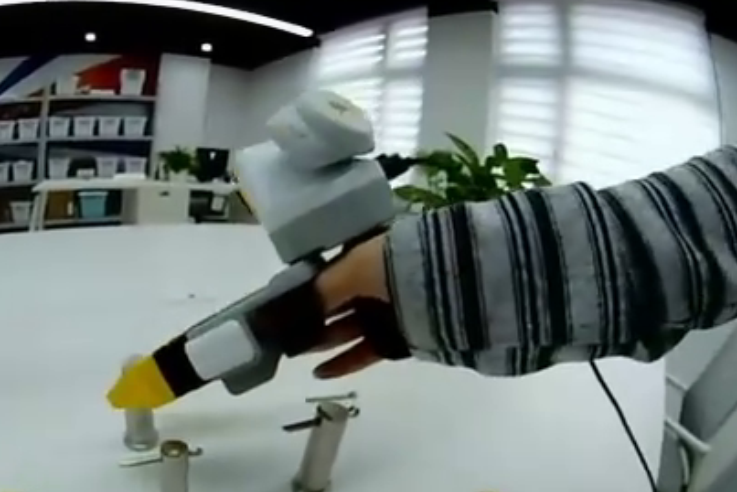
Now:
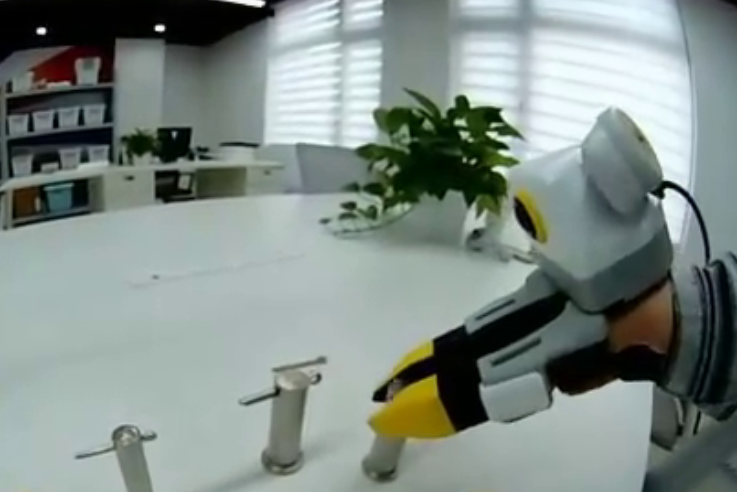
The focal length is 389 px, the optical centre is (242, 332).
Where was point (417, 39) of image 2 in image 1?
[458, 81]
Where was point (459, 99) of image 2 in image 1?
[498, 147]
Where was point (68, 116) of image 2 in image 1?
[109, 124]
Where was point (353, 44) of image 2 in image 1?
[395, 82]
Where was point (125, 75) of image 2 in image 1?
[168, 91]
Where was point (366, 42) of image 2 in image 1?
[408, 81]
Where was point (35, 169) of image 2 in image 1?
[71, 173]
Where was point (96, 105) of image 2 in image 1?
[137, 117]
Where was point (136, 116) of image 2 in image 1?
[176, 132]
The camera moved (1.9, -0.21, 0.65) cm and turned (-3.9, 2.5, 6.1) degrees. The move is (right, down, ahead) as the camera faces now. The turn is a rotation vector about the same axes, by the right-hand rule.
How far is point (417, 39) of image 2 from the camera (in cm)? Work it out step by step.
Match in image 1: (458, 81)
Lens distortion: too large to triangulate
Estimated depth ≈ 211.9 cm
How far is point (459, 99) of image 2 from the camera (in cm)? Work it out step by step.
Match in image 1: (498, 147)
Lens distortion: too large to triangulate
Estimated depth ≈ 68.1 cm
